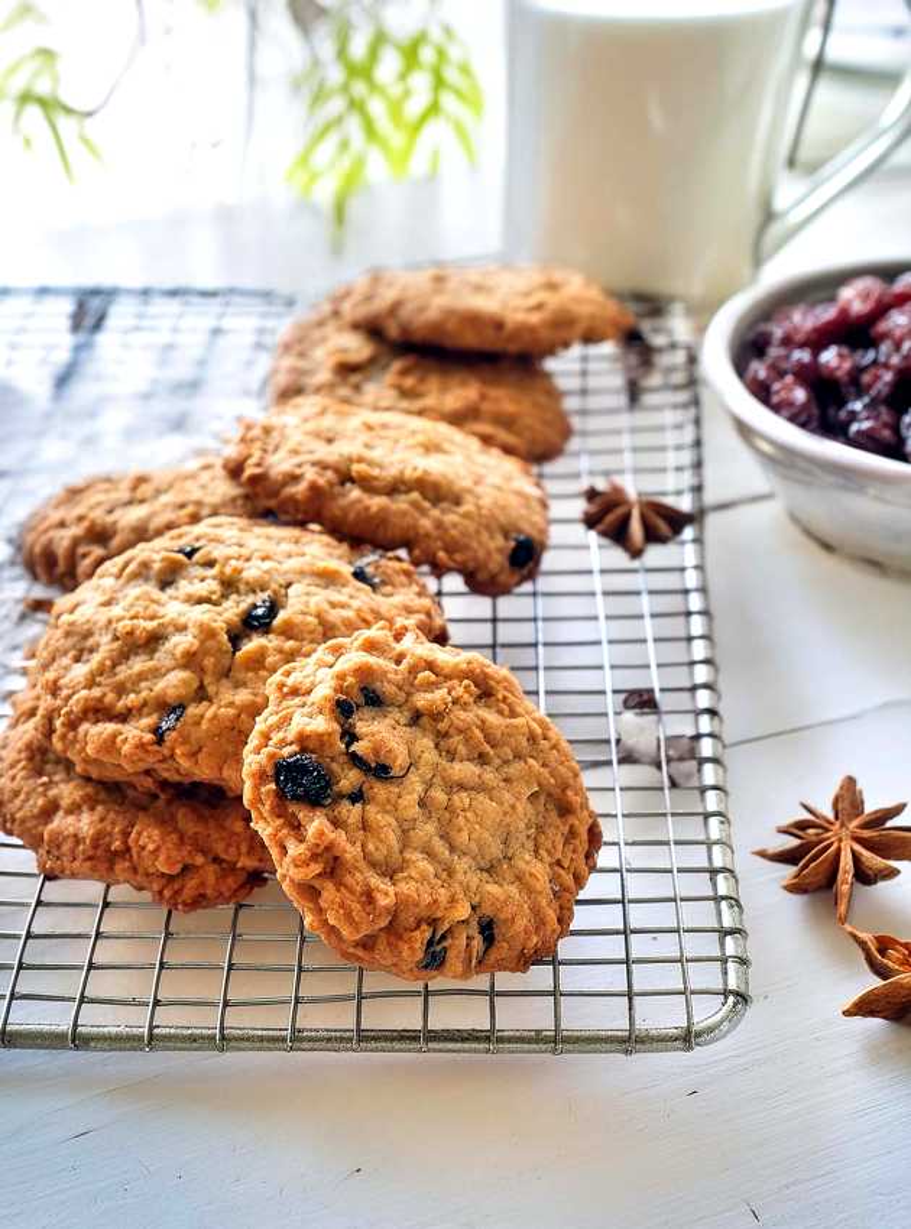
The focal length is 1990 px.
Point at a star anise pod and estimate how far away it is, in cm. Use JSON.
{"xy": [632, 518], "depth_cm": 49.3}
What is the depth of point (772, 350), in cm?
49.2
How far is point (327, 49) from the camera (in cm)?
57.8
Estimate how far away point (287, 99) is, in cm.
58.8
